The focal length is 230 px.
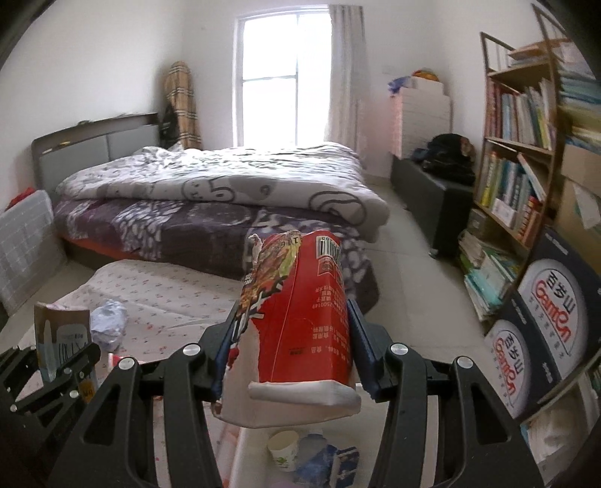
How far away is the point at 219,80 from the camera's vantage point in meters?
2.10

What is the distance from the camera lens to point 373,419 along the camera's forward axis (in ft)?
1.07

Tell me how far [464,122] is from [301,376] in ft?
6.39

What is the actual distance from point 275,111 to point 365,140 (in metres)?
1.05

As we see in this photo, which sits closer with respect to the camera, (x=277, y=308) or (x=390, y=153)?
(x=277, y=308)

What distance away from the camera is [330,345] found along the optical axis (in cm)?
7.7

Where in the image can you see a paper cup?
(284, 451)

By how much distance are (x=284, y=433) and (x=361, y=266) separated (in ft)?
1.33

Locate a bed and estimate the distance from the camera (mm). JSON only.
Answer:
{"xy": [210, 195], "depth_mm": 661}

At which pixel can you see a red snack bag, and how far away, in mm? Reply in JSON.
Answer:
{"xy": [301, 319], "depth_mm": 88}

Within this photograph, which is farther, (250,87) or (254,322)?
(250,87)

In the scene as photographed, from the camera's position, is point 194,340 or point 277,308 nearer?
point 277,308

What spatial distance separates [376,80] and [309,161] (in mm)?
1565

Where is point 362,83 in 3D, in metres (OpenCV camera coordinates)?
(0.664, -1.658, 1.810)

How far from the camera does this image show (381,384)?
0.06m

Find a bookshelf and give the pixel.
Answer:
(526, 158)

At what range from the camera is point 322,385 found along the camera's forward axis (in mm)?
66

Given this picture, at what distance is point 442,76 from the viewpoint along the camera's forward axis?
136.7cm

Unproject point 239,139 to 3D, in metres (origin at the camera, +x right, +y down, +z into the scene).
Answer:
(-0.670, -1.304, 2.485)

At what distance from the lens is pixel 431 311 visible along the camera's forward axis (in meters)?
0.76

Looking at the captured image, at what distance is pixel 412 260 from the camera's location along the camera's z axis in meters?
1.07
